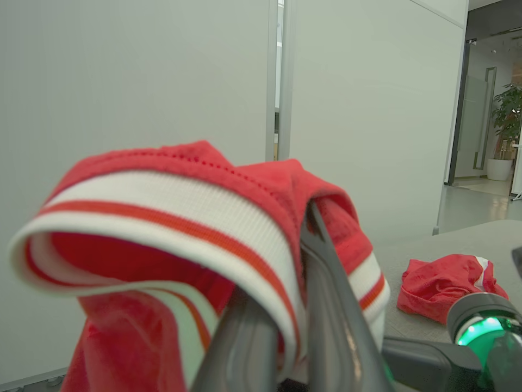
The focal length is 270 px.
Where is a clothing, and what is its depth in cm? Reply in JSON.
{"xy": [442, 281], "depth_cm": 45.1}
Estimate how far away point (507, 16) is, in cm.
333.6
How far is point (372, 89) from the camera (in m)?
0.988
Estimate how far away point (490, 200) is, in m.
3.294
